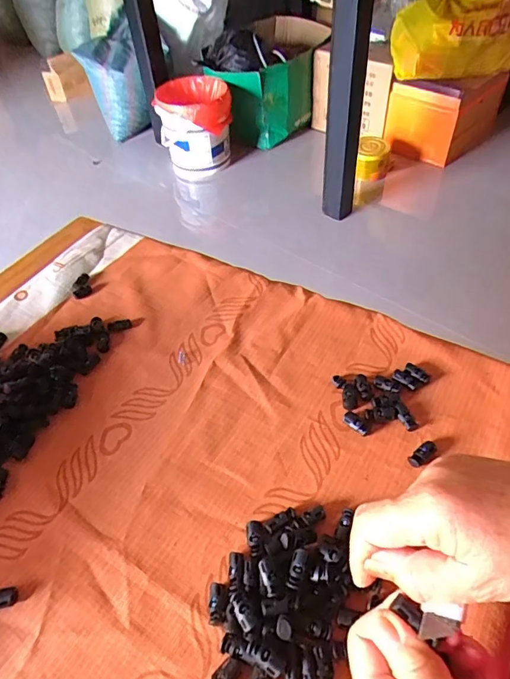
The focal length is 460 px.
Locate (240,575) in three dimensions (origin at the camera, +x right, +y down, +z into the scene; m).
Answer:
(-0.011, 0.182, 0.356)

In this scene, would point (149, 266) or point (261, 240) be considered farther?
point (261, 240)

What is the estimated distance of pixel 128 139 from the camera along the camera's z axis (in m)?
1.877

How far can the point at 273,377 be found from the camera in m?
0.493

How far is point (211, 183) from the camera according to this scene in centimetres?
170.6

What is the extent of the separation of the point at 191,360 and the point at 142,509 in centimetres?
16.9

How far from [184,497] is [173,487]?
15 millimetres

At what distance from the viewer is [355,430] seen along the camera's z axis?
1.444ft

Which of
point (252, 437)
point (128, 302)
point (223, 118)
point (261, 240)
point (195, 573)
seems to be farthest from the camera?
point (223, 118)

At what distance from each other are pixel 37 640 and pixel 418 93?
175.8 centimetres

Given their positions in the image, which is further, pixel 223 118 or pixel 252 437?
pixel 223 118

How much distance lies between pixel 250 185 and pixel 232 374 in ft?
4.470

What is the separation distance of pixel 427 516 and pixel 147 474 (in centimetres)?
27.1

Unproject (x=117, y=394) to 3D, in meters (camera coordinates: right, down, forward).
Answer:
(-0.146, 0.059, 0.494)

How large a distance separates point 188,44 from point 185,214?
2.258ft

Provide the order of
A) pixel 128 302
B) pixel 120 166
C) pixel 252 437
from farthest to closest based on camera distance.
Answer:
1. pixel 120 166
2. pixel 128 302
3. pixel 252 437

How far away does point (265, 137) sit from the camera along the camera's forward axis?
173.9 cm

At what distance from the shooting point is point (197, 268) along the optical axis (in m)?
0.617

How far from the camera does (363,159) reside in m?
1.581

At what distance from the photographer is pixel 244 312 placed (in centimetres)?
55.6

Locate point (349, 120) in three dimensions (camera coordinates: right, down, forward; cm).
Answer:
(25.3, -58.7, 124.1)

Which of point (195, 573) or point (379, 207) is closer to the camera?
point (195, 573)

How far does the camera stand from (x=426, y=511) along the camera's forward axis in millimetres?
235
